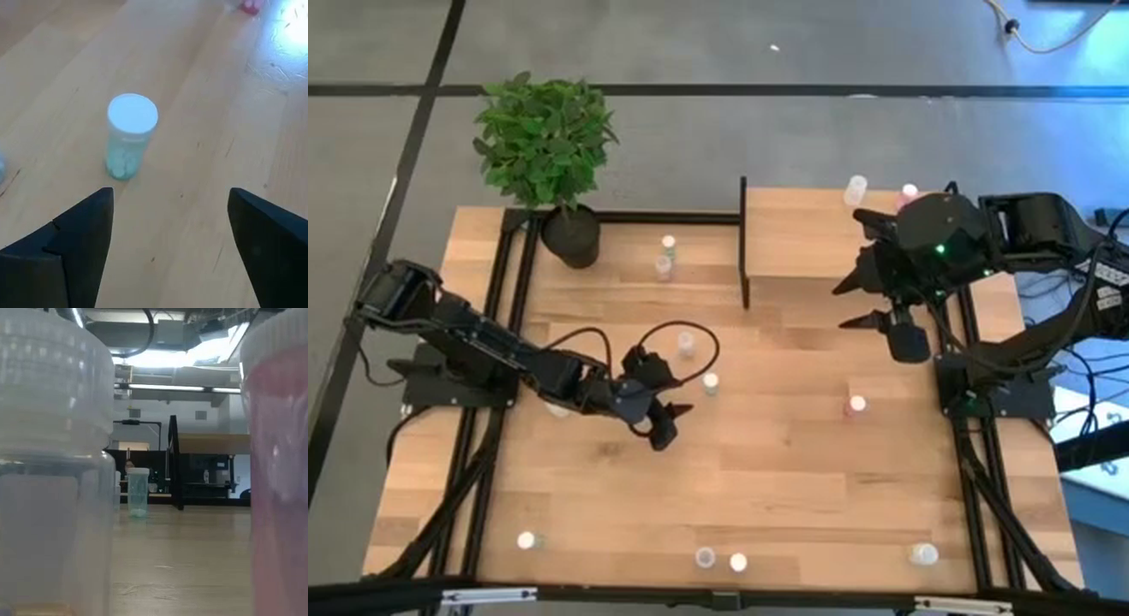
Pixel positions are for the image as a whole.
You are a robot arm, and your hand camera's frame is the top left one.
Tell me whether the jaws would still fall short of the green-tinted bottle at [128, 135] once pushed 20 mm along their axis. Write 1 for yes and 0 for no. 1
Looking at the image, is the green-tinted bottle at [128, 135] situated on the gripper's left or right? left
